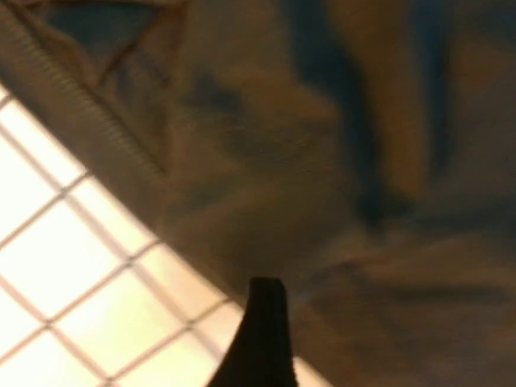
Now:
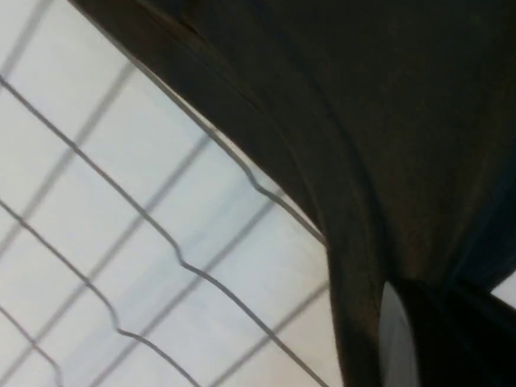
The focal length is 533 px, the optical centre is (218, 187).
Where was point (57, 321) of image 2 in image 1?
out of view
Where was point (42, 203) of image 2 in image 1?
out of view
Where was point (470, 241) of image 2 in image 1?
out of view
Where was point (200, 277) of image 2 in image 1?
out of view
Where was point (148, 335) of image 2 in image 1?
out of view
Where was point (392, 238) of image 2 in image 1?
out of view
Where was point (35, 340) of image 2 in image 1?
out of view
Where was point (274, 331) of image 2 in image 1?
out of view
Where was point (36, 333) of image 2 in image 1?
out of view
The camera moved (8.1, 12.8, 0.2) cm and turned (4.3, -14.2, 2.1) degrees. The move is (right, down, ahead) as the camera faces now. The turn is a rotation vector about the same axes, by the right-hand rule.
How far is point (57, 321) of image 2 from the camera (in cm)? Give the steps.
In image 1: out of view, so can't triangulate
Estimated depth ~ 26.7 cm
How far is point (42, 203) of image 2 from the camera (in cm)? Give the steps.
In image 1: out of view, so can't triangulate
Estimated depth ~ 24.7 cm
